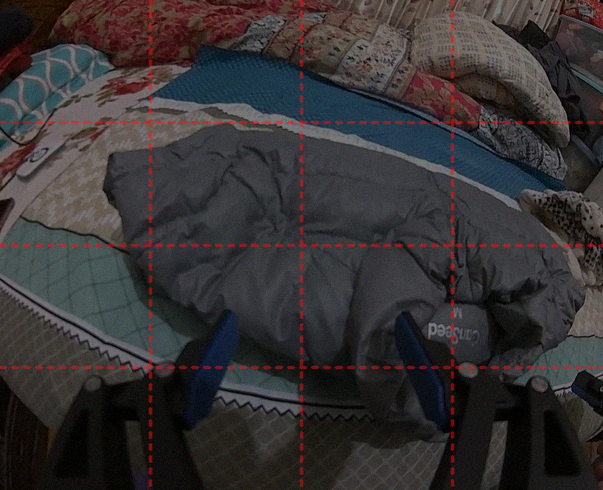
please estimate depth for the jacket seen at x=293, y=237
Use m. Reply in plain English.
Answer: It's roughly 0.170 m from the lens.
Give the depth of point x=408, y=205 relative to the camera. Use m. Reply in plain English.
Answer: Its depth is about 0.186 m.
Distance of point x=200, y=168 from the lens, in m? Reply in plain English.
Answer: It's roughly 0.172 m from the lens.
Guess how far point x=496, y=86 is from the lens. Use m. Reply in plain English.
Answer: 0.539 m or so.
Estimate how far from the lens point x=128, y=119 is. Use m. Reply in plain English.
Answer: About 0.347 m from the camera.
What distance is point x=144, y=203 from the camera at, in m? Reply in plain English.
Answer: Roughly 0.139 m from the viewpoint.
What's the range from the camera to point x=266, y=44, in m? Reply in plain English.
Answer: Its depth is about 0.539 m.
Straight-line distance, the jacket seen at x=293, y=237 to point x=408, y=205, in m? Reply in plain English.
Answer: 0.088 m
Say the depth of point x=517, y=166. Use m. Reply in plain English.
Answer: 0.620 m from the camera.
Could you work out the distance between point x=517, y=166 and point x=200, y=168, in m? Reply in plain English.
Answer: The distance is about 0.890 m.
